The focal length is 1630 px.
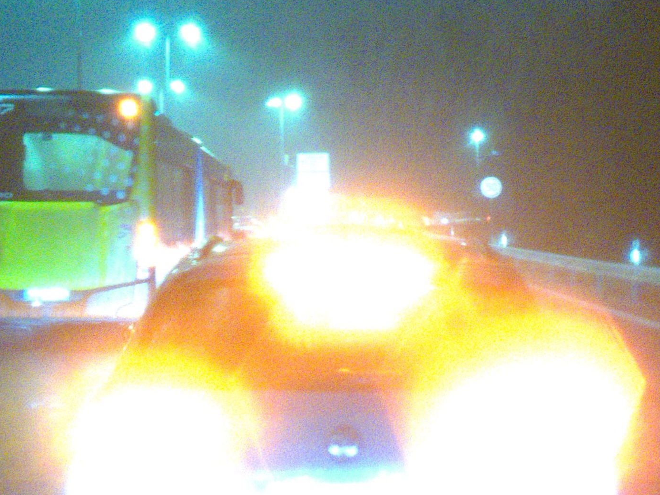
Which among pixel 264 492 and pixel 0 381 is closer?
pixel 264 492

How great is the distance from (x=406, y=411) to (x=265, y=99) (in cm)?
100

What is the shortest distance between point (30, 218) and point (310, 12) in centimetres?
1409

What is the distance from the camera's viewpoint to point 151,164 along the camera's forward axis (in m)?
18.7

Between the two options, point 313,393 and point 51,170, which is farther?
point 51,170

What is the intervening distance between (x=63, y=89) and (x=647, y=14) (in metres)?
32.9

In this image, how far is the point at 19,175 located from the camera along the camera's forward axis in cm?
1874

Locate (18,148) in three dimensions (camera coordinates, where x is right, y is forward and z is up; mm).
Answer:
(-3544, 18647, 1117)

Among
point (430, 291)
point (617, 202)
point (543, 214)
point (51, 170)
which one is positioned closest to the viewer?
point (430, 291)

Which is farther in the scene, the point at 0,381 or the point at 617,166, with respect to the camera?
the point at 617,166

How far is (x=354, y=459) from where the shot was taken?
4653 mm

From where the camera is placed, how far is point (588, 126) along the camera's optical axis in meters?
72.0

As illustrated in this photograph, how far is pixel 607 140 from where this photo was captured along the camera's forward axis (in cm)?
5914

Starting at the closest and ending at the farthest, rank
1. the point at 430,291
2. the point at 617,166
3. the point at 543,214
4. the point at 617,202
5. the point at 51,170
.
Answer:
the point at 430,291, the point at 51,170, the point at 617,202, the point at 617,166, the point at 543,214

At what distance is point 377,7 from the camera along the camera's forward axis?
189 inches

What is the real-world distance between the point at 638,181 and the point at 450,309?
177ft

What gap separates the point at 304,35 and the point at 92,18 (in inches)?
1639

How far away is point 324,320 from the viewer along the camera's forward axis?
4773mm

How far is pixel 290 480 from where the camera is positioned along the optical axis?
4.68m

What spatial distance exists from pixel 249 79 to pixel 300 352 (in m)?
0.81

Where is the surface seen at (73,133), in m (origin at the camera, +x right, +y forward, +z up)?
(-2.93, 18.73, 1.29)

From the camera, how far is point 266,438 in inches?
183

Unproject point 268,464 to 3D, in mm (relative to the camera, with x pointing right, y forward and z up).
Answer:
(-174, 4642, -613)
